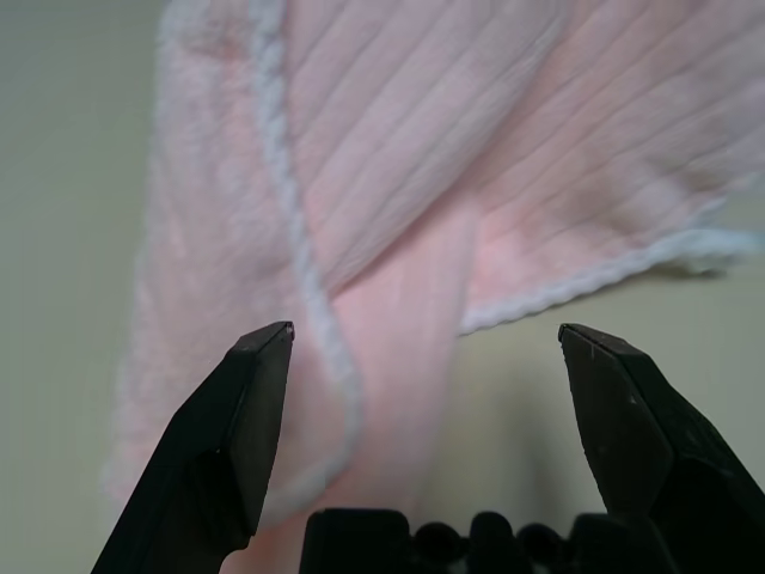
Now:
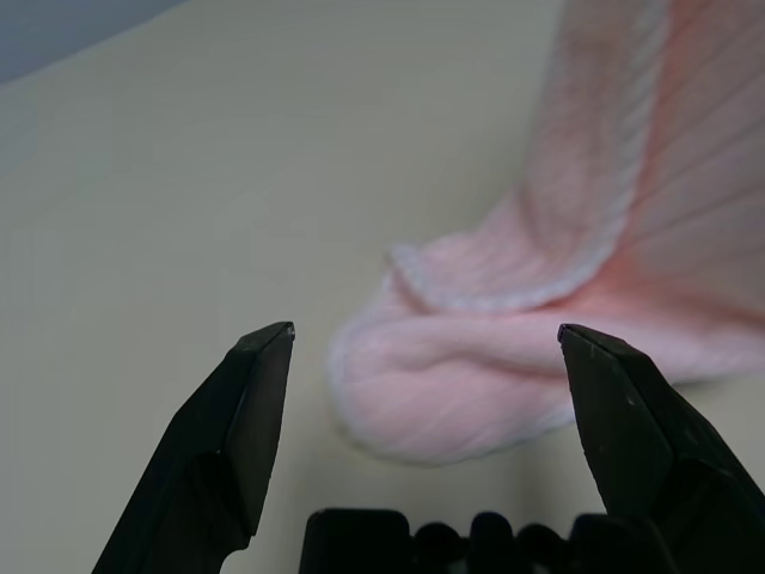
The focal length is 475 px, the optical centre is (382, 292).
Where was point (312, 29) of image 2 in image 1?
out of view
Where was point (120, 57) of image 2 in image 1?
out of view
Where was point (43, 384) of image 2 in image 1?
out of view
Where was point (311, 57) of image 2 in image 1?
out of view
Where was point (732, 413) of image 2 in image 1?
[700, 336]
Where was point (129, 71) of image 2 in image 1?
out of view
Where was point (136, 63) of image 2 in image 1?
out of view
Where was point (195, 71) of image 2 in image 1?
out of view
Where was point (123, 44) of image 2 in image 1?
out of view
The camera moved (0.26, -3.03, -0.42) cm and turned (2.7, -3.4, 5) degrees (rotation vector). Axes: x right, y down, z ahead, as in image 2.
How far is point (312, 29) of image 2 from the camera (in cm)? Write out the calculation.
In image 1: out of view, so can't triangulate
Depth ≈ 56.3 cm
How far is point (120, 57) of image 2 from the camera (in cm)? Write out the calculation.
In image 1: out of view, so can't triangulate
Depth ≈ 66.1 cm
